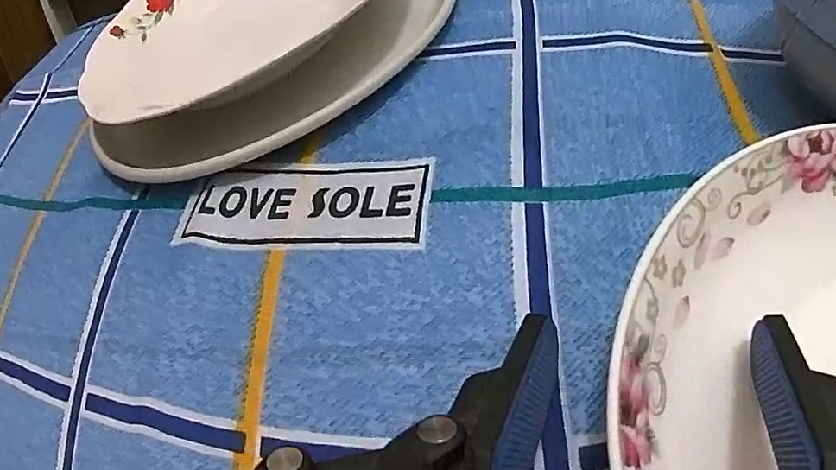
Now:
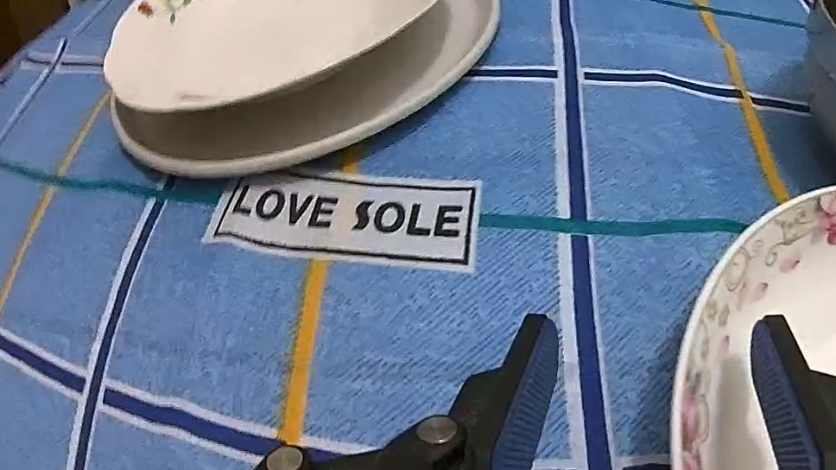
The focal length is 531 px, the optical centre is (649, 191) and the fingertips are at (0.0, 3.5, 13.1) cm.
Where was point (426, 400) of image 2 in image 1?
[377, 382]
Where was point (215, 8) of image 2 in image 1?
[182, 22]
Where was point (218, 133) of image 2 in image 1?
[185, 138]
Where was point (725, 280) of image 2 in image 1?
[676, 234]
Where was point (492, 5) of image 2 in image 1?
out of view
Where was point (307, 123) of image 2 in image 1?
[266, 118]
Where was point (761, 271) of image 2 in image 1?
[723, 225]
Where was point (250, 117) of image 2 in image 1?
[213, 119]
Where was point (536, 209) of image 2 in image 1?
[490, 180]
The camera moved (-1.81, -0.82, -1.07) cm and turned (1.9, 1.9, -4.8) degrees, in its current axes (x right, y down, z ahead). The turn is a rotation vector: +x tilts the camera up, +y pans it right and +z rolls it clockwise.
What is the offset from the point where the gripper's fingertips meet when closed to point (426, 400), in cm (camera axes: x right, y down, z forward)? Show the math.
Same point in image 1: (377, 382)
Lens distortion: too large to triangulate
Estimated depth: about 12.0 cm
Right of the camera: about -5.7 cm
Down from the camera: about 5.3 cm
Offset = (right, down, depth) - fingertips = (-5.7, 5.3, 12.0) - (0.0, 3.5, 13.1) = (-5.7, 1.8, -1.1) cm
Between the fingers? no
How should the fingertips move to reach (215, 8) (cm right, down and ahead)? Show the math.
Same point in image 1: (182, 22)
Lens distortion: too large to triangulate
Estimated depth: about 19.1 cm
Right of the camera: about -22.2 cm
Down from the camera: about -9.4 cm
Offset = (right, down, depth) - fingertips = (-22.2, -9.4, 19.1) - (0.0, 3.5, 13.1) = (-22.2, -12.9, 6.0) cm
Between the fingers? no
